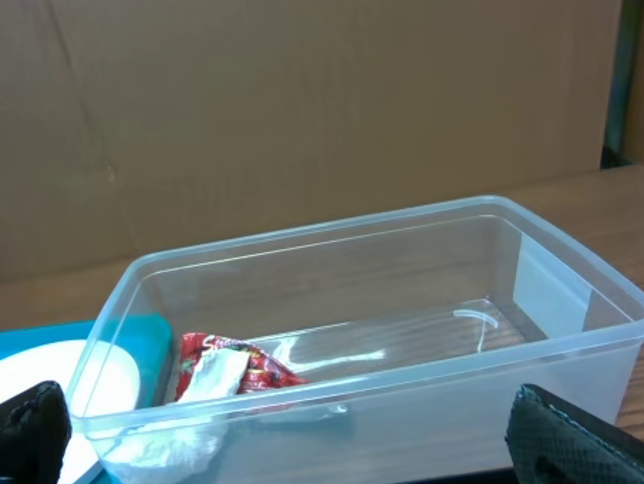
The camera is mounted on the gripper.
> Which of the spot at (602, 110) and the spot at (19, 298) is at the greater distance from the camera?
the spot at (602, 110)
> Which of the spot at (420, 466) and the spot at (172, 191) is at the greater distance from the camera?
the spot at (172, 191)
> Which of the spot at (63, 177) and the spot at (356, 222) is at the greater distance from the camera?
the spot at (63, 177)
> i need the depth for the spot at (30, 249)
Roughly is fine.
588 mm
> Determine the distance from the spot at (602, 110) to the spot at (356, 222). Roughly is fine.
470 mm
